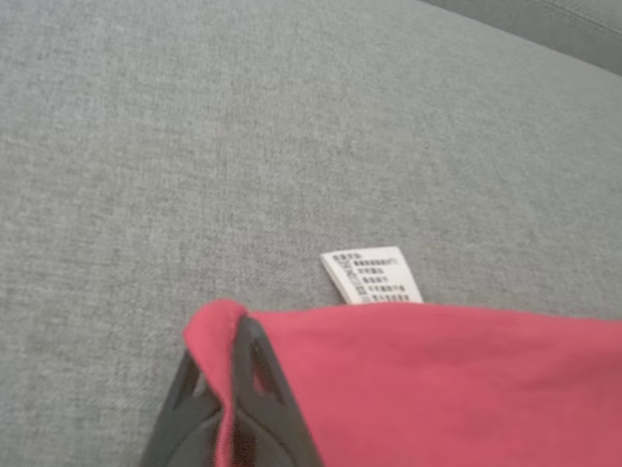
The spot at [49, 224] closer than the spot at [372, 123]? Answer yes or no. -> Yes
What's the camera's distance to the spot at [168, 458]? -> Around 6.4 centimeters
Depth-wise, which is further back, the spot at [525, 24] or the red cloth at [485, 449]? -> The spot at [525, 24]
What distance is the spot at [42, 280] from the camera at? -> Around 10.0 centimeters
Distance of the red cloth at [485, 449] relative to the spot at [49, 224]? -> Around 11.9 centimeters
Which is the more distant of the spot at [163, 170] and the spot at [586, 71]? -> The spot at [586, 71]
